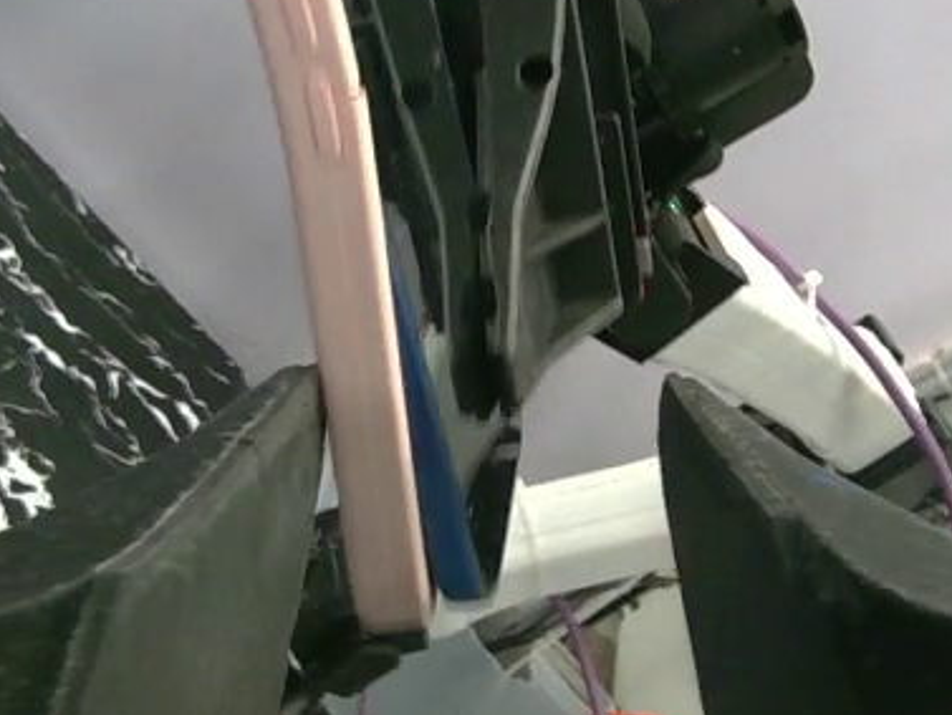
The camera is separated from the phone at <344, 329> by 13.9cm.
Measured against the claw, the phone at <344, 329> lies left.
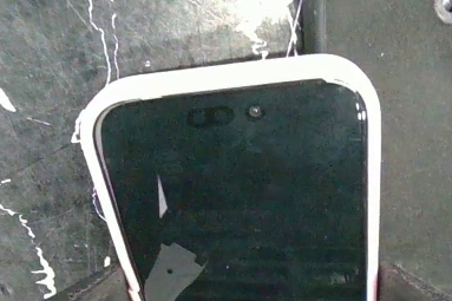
The camera is separated from the matte black rectangular phone case at <382, 6> by 12.5cm.
Measured against the claw, the matte black rectangular phone case at <382, 6> lies right.
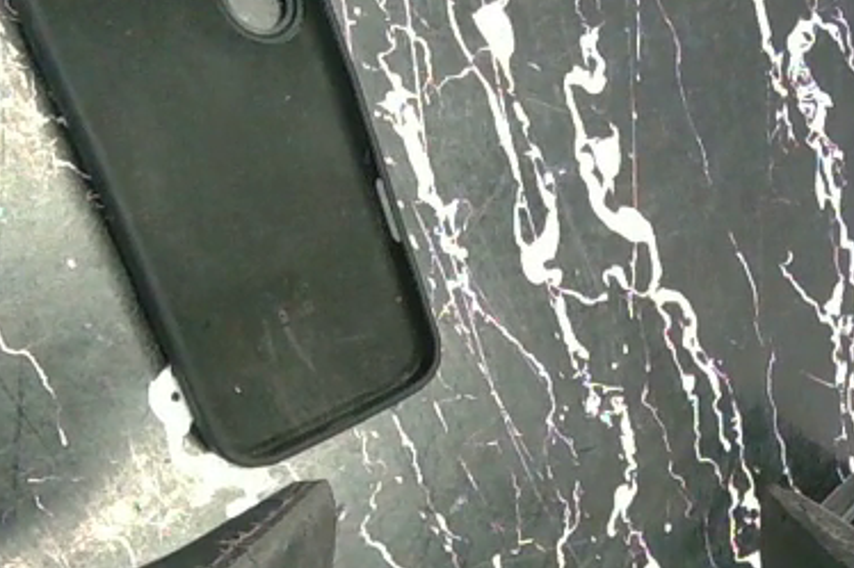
The camera is separated from the matte black rectangular phone case at <220, 128> by 23.6cm.
Measured against the claw, the matte black rectangular phone case at <220, 128> lies left.
